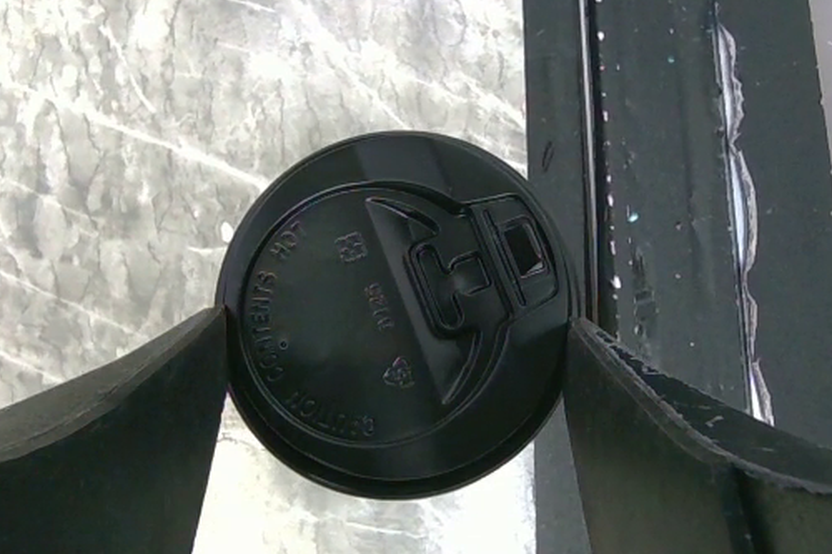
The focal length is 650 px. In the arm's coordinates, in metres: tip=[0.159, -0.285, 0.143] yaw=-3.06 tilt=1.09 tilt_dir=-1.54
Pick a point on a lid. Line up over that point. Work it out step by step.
Lid: pixel (396, 288)
Spot straight below the gripper: (399, 332)
Error right in the image ≈ -0.001 m
Error up in the image ≈ 0.010 m
Image right, in the arm's axes = (cos(yaw), sin(yaw)) = (cos(-3.06), sin(-3.06)) = (-0.997, -0.082)
Image up, in the arm's axes = (-sin(yaw), cos(yaw)) = (0.082, -0.997)
Move = error right × image right + error up × image up = -0.001 × (-0.997, -0.082) + 0.010 × (0.082, -0.997) = (0.002, -0.010) m
Target = tip + move = (0.159, -0.285) + (0.002, -0.010) = (0.161, -0.295) m
Length of the move = √(0.002² + (-0.010)²) = 0.010 m
Lined up already (within 0.02 m)? 0.010 < 0.02, so yes
